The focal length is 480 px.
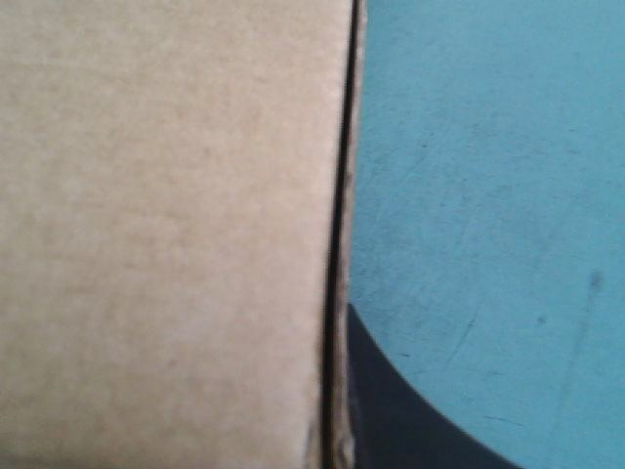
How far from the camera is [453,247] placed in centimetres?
26.8

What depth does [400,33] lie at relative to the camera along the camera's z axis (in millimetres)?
317

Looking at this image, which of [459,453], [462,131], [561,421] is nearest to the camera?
[459,453]

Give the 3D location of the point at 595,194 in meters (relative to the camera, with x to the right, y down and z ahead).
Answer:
(0.162, -0.010, 0.277)

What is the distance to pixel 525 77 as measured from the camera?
304 mm

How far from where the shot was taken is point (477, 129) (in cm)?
29.2

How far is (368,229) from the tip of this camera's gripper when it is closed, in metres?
0.155

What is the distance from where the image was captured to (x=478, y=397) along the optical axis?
0.242m

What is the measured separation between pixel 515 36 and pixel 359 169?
0.139 m

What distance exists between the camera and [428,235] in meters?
0.271

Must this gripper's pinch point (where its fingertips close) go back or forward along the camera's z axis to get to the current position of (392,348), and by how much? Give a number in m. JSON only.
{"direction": "forward", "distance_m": 0.128}

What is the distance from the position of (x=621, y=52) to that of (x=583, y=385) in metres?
0.209

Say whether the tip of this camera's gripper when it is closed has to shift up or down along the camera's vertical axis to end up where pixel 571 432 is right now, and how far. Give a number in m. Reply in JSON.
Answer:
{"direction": "down", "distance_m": 0.075}

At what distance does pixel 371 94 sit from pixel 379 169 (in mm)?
52

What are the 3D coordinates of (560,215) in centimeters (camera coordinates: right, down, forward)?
(14.0, 0.2, 27.3)

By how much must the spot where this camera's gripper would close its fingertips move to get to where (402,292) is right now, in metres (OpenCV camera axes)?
(0.048, 0.011, 0.138)

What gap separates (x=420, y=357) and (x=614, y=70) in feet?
0.716

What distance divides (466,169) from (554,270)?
7.2cm

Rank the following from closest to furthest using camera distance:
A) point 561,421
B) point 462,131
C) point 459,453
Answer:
point 459,453 → point 561,421 → point 462,131

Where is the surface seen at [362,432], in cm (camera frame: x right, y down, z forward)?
(0.7, 3.2, 7.0)

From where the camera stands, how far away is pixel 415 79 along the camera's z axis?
30.5 centimetres

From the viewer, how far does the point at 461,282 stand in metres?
0.261

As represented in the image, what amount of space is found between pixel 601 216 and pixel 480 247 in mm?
71

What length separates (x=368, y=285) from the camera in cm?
26.2

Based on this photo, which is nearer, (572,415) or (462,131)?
(572,415)

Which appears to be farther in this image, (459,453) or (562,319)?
(562,319)
